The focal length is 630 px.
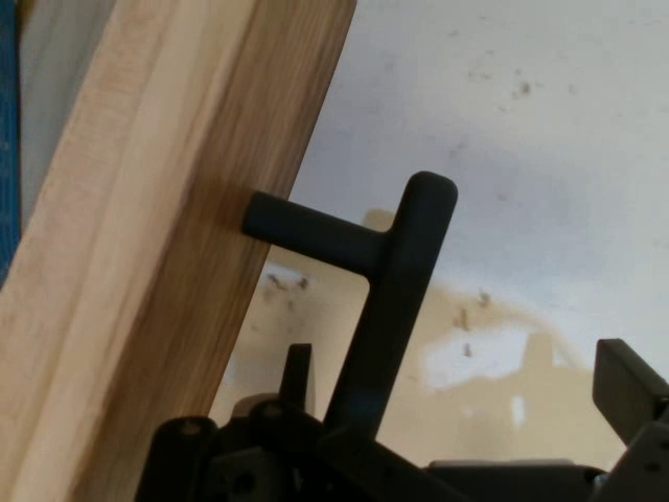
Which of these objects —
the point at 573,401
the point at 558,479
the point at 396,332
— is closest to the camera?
the point at 558,479

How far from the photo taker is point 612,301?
24.0 centimetres

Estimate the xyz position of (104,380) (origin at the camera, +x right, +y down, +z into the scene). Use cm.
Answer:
(-4.4, 2.5, 12.0)

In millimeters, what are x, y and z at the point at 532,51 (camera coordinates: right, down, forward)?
(78, -79, 252)

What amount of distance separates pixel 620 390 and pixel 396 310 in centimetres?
5.8

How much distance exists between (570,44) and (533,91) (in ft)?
0.08

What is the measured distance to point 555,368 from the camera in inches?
9.37

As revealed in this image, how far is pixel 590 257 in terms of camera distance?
0.24m

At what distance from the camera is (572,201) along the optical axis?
245 millimetres

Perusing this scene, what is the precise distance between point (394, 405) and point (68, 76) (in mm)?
187

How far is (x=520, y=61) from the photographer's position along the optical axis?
252 mm

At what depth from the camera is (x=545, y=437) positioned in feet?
0.77

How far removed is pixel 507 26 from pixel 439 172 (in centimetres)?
6.5

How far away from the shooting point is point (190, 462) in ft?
0.36

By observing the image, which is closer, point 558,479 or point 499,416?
point 558,479

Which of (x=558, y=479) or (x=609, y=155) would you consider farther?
(x=609, y=155)

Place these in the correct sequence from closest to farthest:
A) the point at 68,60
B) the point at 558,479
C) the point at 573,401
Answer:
the point at 558,479 < the point at 573,401 < the point at 68,60

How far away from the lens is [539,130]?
0.25 meters

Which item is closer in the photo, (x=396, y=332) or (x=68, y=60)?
(x=396, y=332)

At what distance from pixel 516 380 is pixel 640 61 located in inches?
5.25

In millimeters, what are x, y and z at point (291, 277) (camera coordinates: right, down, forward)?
(-17, 11, 248)

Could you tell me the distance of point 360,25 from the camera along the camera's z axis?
0.26 m

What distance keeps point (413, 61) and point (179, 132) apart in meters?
0.16
